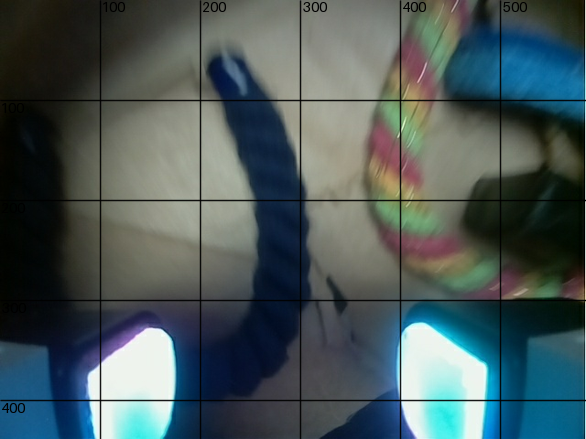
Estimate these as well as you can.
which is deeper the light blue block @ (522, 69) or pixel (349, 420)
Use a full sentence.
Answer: Measured from the camera, the farther of the light blue block @ (522, 69) and pixel (349, 420) is pixel (349, 420).
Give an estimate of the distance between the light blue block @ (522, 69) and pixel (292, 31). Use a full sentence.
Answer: A string stretched from the light blue block @ (522, 69) to pixel (292, 31) would measure 74 mm.
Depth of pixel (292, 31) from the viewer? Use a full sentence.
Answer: In camera coordinates, pixel (292, 31) has a depth of 100 mm.
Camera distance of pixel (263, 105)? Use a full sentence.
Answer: Pixel (263, 105) appears at a camera distance of 97 mm.
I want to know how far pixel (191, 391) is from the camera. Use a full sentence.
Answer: The photo places pixel (191, 391) at a depth of 100 mm.
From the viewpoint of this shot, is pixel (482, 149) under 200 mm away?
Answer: Yes.
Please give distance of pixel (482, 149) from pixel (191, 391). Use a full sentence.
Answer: The 3D distance between pixel (482, 149) and pixel (191, 391) comes to 134 mm.
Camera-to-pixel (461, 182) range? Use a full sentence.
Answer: The distance between the camera and pixel (461, 182) comes out to 107 mm.
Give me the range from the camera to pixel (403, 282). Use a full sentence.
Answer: Pixel (403, 282) has a depth from the camera of 109 mm.
